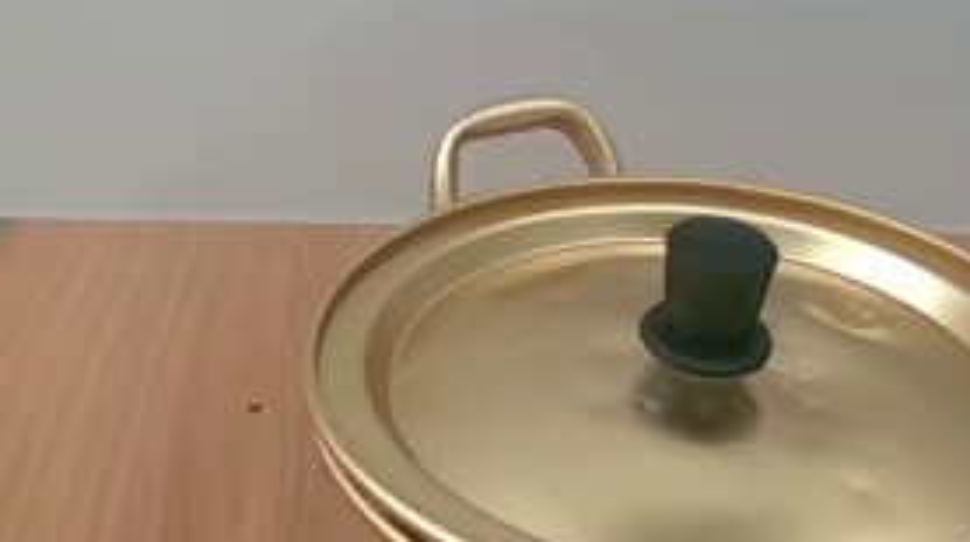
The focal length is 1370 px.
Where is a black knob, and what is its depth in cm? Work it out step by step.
Position in the image: (709, 333)
Edges: (703, 376), (716, 219)
Apparent size = √((716 - 703)² + (376 - 219)²) = 158 px
True size ≈ 3.2 cm
Distance = focal length · true size / apparent size = 1370 · 3.2 / 158 = 27.7 cm
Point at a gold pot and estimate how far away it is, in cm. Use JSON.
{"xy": [733, 466], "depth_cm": 25.8}
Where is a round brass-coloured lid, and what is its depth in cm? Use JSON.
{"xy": [926, 442], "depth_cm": 26.9}
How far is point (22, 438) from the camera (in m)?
0.382
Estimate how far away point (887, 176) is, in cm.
49.6
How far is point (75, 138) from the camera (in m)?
0.482
